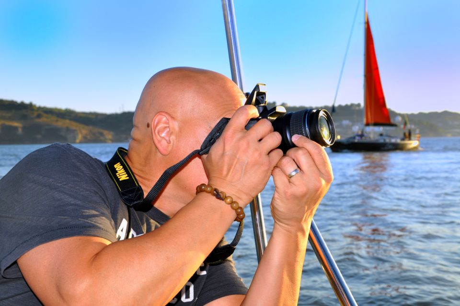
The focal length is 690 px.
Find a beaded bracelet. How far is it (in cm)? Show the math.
Position in the image: (224, 199)
Edges: (201, 184), (245, 215)
Apparent span = √((245 - 201)² + (215 - 184)²) = 54 px
Real span ≈ 8.0 cm
Depth = focal length × real span / apparent span = 690 × 8.0 / 54 = 102.2 cm
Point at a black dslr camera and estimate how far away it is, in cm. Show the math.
Position in the image: (293, 121)
Edges: (244, 103), (334, 137)
Apparent span = √((334 - 244)² + (137 - 103)²) = 96 px
Real span ≈ 15.9 cm
Depth = focal length × real span / apparent span = 690 × 15.9 / 96 = 114.3 cm
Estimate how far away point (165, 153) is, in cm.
117.8
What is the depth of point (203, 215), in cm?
99.0
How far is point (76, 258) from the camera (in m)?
0.92
